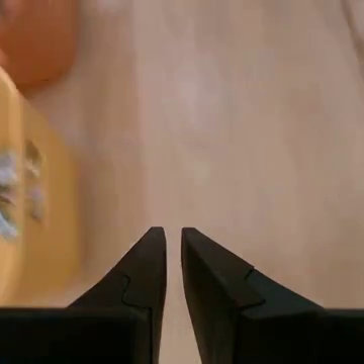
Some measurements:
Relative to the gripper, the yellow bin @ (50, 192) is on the left.
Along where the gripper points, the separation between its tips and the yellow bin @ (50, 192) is 8.9 centimetres.
